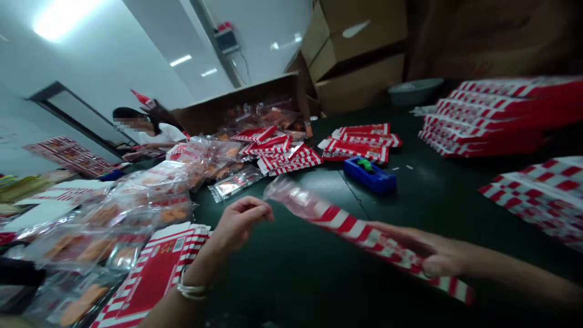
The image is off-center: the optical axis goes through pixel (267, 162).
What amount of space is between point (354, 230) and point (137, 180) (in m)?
0.791

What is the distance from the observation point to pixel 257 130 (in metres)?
0.678

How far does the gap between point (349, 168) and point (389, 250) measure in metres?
0.349

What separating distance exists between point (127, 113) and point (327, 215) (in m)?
1.613

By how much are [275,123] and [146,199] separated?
739mm

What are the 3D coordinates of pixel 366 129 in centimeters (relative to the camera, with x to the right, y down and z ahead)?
(48.1, -21.4, 69.8)

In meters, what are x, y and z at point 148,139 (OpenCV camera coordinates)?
(-1.137, -0.298, 1.375)

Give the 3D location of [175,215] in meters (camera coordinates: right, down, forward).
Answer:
(-0.335, 0.253, 0.524)

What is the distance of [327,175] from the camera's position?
0.521 meters

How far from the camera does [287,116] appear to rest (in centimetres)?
81.8

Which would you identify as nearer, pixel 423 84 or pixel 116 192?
pixel 116 192

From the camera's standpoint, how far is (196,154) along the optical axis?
70.4 cm

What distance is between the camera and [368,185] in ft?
1.364

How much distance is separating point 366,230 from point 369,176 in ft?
0.990

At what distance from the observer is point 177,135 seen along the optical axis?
133.9 centimetres

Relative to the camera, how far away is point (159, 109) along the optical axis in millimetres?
1845

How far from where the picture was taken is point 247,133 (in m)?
0.685

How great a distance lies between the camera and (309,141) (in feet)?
2.463

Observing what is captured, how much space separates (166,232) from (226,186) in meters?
0.271
